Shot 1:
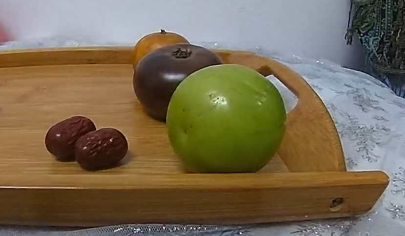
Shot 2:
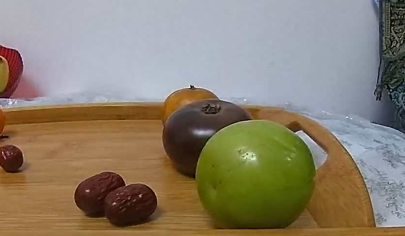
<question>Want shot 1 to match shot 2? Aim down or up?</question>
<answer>Up.</answer>
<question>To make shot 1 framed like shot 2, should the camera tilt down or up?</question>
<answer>Up.</answer>
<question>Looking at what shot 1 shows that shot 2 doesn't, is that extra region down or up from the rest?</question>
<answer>Down.</answer>
